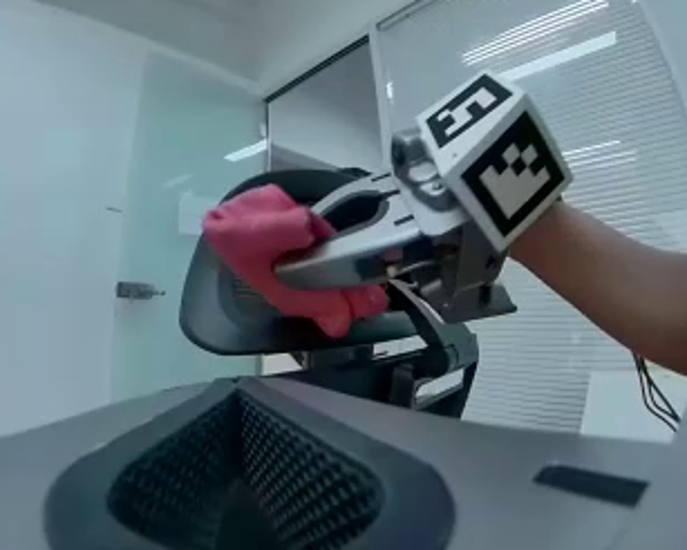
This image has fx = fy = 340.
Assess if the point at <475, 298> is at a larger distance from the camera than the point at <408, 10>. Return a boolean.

false

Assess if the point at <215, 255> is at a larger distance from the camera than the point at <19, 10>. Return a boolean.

false

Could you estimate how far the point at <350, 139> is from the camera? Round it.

1.7 metres

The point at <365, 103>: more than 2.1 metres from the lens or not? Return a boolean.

false

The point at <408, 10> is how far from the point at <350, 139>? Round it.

0.7 metres

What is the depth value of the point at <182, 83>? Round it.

1.6 metres

